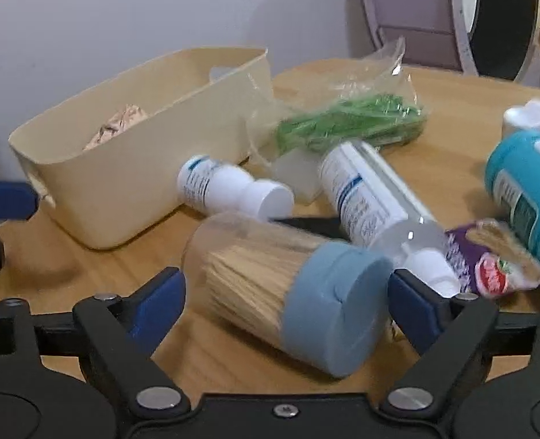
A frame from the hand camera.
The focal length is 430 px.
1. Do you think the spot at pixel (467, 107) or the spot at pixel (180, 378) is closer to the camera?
spot at pixel (180, 378)
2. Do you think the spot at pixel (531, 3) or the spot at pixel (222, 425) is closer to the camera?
spot at pixel (222, 425)
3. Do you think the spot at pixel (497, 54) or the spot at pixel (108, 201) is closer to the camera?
spot at pixel (108, 201)
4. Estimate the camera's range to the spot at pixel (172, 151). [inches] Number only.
10.5
